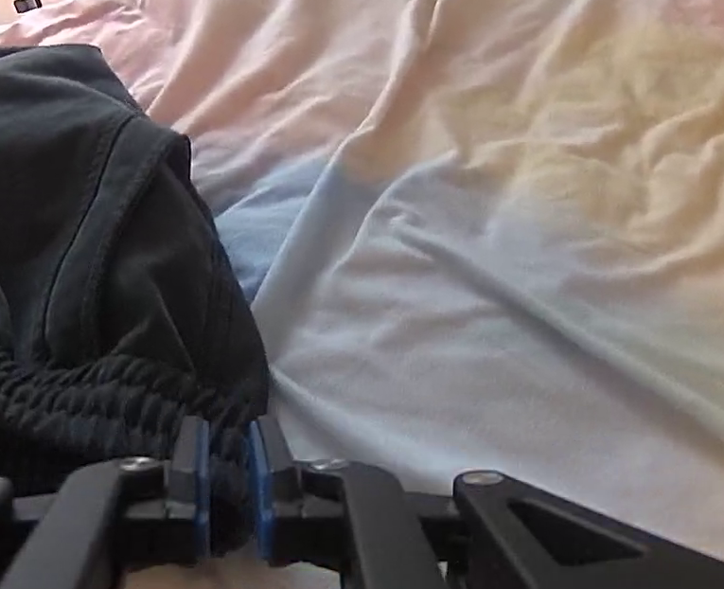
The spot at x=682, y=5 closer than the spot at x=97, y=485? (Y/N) N
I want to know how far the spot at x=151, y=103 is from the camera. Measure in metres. 0.468
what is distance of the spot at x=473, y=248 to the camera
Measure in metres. 0.326
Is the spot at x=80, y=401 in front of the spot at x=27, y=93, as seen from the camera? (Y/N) Y
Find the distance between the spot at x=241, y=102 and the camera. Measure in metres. 0.446
